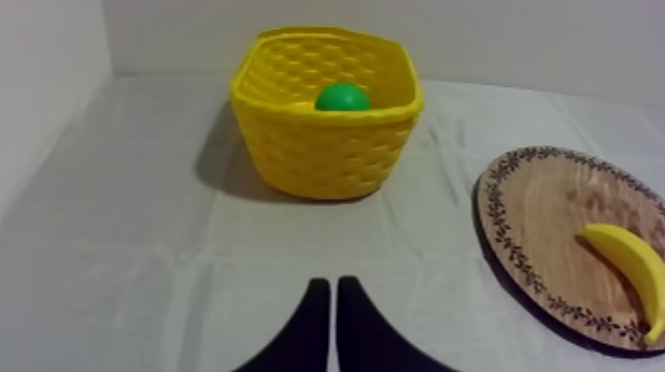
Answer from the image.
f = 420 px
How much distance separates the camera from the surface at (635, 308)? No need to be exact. ~12 inches.
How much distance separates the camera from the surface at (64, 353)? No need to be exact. ~10 inches.
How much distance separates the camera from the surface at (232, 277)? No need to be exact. ~13 inches.
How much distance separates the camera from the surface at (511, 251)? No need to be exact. ~14 inches.
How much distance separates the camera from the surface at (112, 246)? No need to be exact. ~14 inches.
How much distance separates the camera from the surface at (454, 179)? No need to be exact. ~18 inches.
